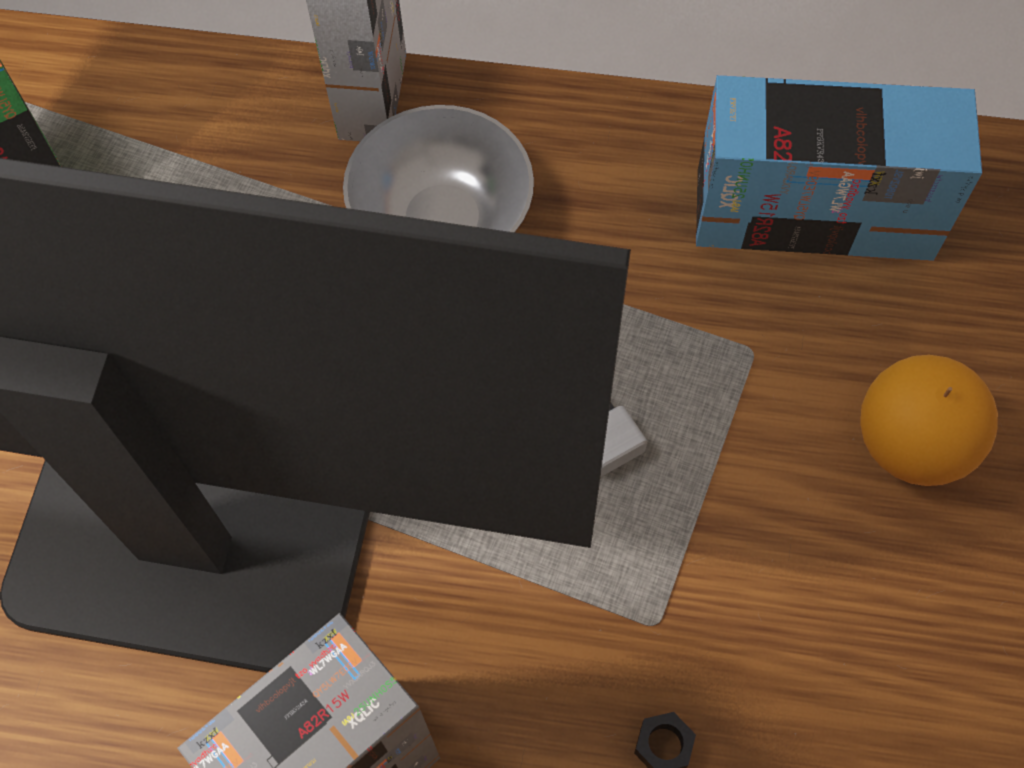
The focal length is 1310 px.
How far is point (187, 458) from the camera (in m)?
0.716
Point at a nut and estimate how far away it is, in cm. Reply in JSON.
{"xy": [671, 725], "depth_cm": 78.3}
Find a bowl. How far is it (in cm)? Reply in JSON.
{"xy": [442, 169], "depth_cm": 95.9}
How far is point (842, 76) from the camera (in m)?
1.806
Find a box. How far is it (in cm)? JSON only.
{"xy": [835, 166], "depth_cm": 83.5}
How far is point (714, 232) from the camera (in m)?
0.918
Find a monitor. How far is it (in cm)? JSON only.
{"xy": [277, 400], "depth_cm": 61.4}
